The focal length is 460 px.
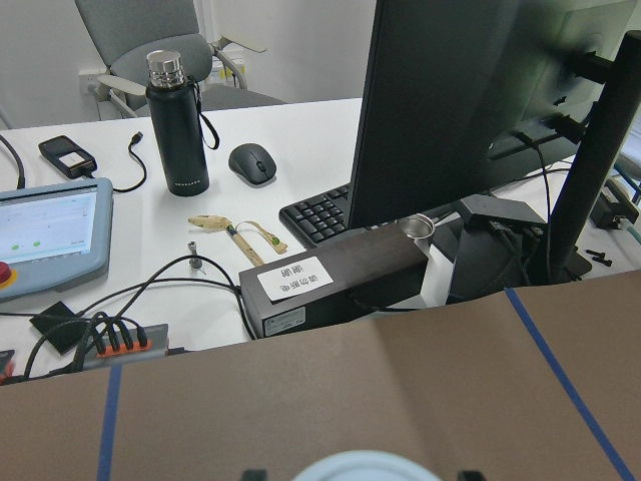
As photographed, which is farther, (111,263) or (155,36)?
(155,36)

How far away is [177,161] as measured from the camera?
2.420ft

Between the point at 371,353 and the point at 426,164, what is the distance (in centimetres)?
20.7

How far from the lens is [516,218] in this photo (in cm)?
67.9

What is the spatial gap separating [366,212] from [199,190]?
37.7 cm

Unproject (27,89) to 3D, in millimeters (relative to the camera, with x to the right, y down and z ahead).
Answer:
(-1278, -649, 2004)

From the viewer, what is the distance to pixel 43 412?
1.275 feet

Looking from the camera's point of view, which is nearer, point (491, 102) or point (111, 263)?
point (491, 102)

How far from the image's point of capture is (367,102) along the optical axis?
0.41 meters

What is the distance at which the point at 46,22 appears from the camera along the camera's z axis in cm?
186.0

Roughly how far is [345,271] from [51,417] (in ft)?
1.09

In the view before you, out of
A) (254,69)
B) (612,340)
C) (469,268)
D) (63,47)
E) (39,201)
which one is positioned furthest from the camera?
(254,69)

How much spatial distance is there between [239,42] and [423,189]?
4.712 ft

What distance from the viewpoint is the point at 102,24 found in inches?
56.28

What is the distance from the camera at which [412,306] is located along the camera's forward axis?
616 mm

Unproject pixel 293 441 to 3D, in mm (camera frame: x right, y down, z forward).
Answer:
(-23, 165, 377)

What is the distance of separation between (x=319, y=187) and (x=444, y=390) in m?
0.47

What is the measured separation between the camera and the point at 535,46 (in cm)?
45.3

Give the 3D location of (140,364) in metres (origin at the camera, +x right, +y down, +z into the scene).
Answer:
(-0.166, 0.115, 0.425)

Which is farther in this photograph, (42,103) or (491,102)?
(42,103)

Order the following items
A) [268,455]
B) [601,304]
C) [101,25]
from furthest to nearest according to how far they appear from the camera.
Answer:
[101,25] > [601,304] > [268,455]

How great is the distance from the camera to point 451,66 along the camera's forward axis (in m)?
0.42

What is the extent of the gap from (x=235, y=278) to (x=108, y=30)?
47.42 inches
